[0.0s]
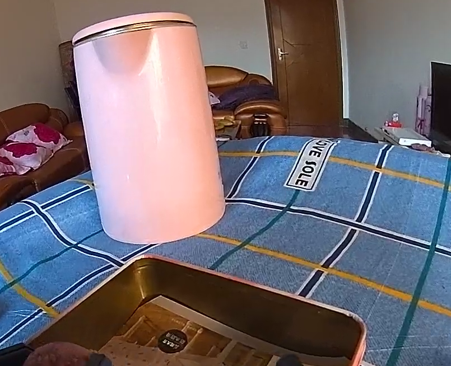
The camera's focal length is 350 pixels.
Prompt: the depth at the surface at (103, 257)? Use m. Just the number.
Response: 0.303

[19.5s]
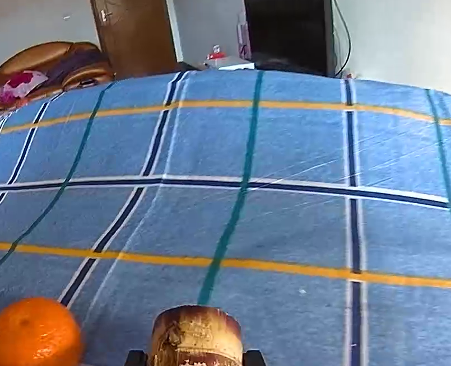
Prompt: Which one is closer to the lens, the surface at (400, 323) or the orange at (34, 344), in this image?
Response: orange at (34, 344)

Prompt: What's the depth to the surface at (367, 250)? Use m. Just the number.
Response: 0.187

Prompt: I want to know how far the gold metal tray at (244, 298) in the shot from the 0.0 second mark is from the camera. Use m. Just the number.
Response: 0.188

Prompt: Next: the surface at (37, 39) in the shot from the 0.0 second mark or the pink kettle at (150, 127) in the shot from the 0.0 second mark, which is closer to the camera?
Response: pink kettle at (150, 127) in the shot from the 0.0 second mark

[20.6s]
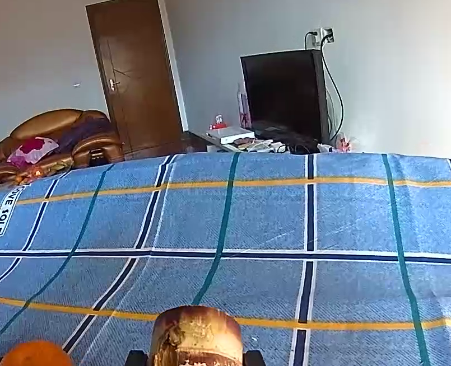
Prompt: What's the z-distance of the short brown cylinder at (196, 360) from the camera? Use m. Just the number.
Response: 0.091

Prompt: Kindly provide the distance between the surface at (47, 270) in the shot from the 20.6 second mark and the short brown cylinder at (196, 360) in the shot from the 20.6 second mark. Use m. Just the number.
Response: 0.281

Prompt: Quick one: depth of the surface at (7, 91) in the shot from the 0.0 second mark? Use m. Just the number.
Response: 2.968

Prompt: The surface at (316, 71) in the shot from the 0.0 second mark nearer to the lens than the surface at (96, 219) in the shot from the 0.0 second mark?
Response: nope

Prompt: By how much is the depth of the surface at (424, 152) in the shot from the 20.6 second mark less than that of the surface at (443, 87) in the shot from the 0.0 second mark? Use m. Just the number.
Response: 0.473

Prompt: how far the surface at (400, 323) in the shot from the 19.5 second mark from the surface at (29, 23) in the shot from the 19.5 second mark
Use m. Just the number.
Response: 4.396

